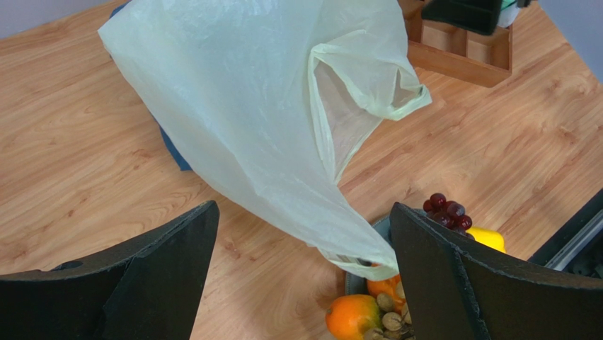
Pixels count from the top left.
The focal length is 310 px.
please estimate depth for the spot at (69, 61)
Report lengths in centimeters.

I'd say 43.2 centimeters.

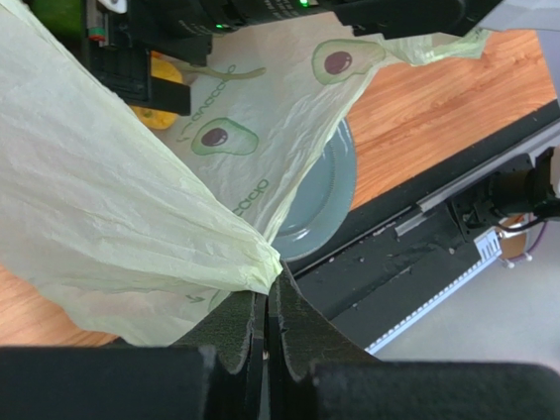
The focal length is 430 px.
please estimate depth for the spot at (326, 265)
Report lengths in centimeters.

I'd say 49.6 centimeters.

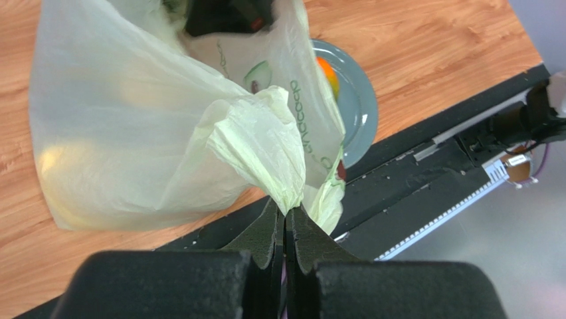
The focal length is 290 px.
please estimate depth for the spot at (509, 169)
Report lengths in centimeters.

I'd say 53.7 centimeters.

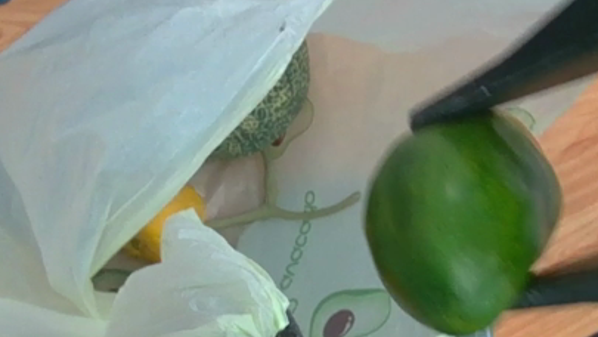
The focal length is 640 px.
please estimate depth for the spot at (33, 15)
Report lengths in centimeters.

I'd say 47.1 centimeters.

